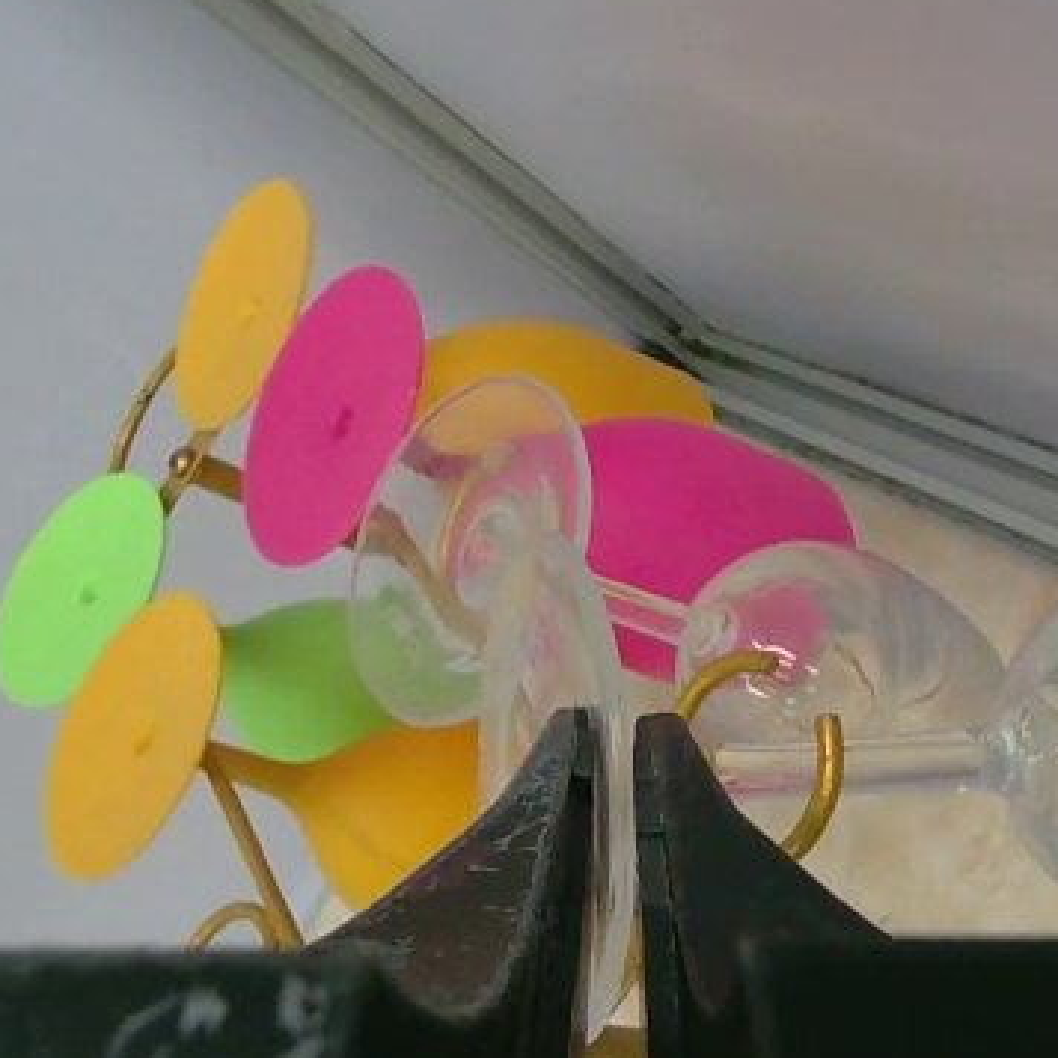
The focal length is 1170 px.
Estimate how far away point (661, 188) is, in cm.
55.7
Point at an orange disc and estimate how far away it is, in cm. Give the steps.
Location: (135, 726)
Opposite edges: (65, 873), (201, 602)
Apparent size = sqrt((201 - 65)^2 + (873 - 602)^2) = 303 px
Real size ≈ 7.5 cm
Distance from the camera = focal length * real size / apparent size = 1170 * 7.5 / 303 = 29.0 cm
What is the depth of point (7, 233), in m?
0.54
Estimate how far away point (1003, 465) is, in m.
0.59
